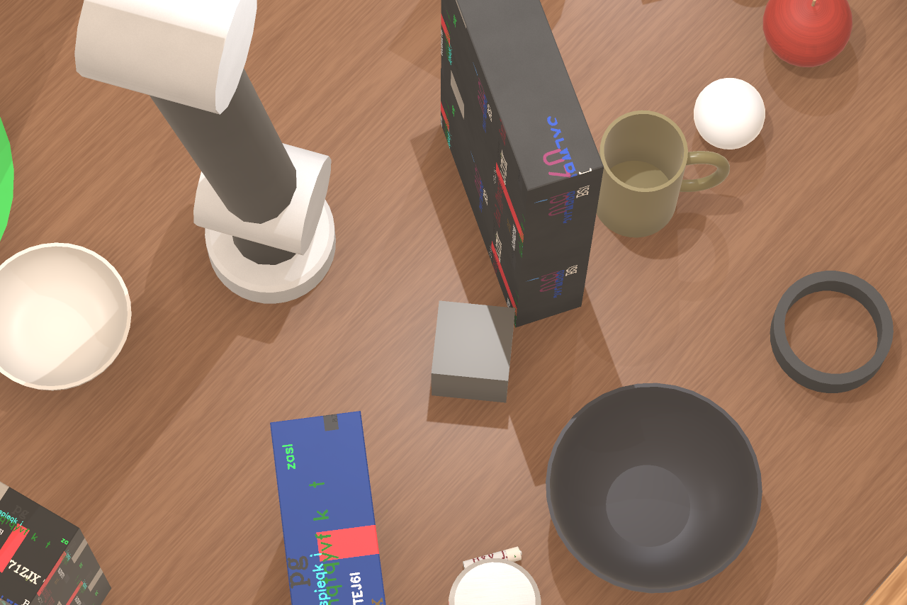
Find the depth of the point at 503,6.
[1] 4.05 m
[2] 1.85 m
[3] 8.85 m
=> [2]
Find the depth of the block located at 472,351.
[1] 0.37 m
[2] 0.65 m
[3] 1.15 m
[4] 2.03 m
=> [4]
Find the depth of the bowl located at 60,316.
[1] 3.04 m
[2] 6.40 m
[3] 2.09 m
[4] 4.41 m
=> [3]
